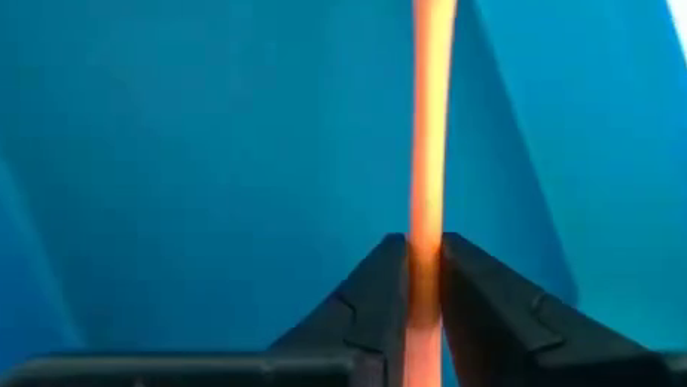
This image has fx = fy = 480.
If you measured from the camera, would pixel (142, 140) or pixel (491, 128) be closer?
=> pixel (142, 140)
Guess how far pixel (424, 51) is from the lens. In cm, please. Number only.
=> 9.4
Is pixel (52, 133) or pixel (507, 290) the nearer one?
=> pixel (507, 290)
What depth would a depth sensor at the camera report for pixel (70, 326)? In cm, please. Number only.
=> 14.5
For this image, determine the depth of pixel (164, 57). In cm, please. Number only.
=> 15.3
